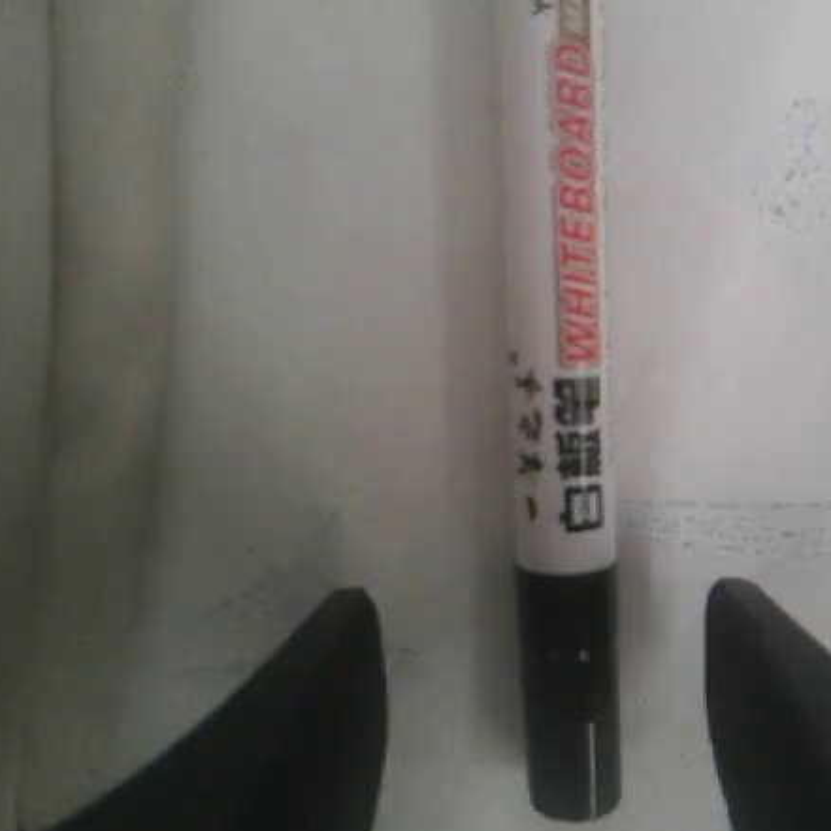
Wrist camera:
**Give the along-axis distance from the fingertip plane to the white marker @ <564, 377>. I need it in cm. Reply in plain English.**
Measured along the approach axis, the fingertips are short of the white marker @ <564, 377> by 1.4 cm.

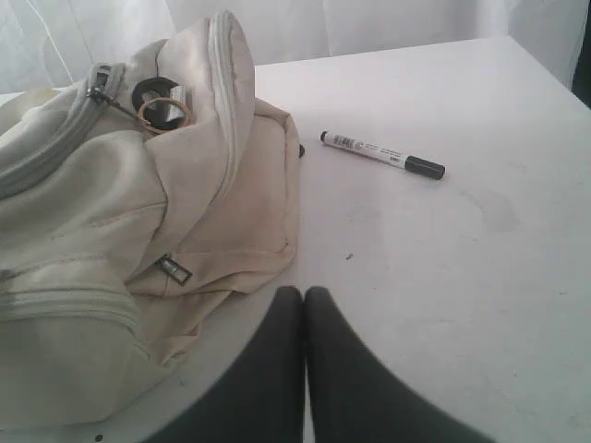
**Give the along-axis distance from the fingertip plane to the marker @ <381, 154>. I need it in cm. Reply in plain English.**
Measured along the approach axis, the fingertips are short of the marker @ <381, 154> by 33.1 cm.

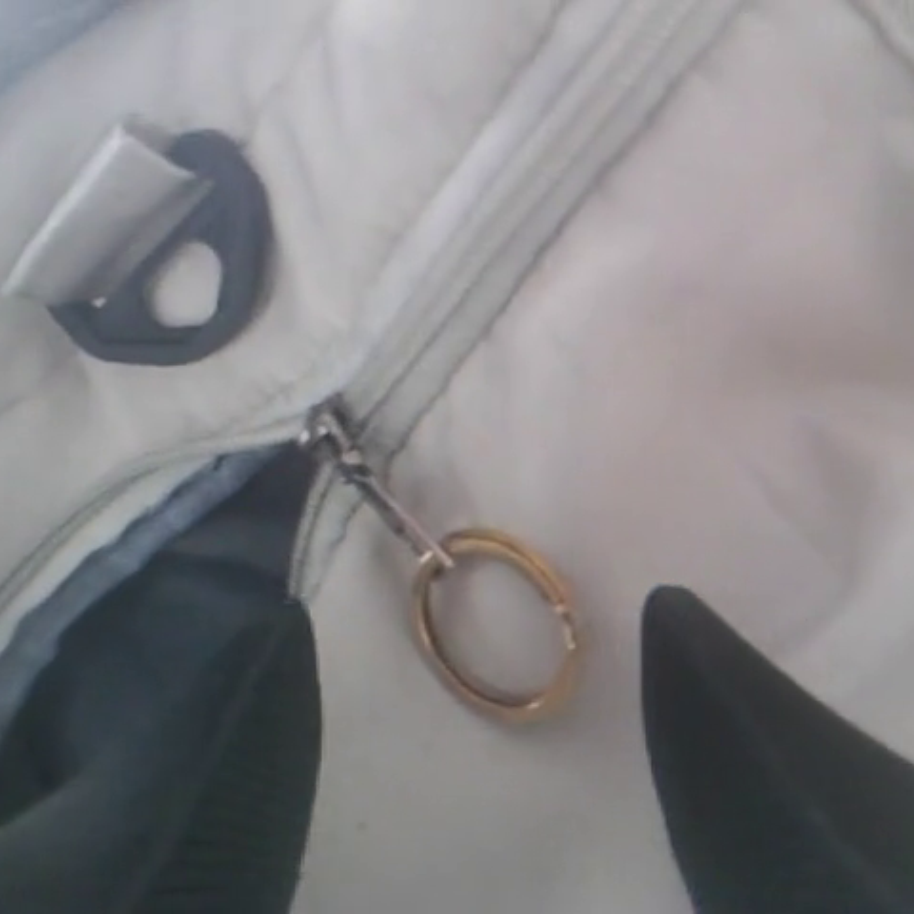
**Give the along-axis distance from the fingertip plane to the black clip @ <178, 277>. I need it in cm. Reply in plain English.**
Measured along the approach axis, the fingertips are short of the black clip @ <178, 277> by 6.0 cm.

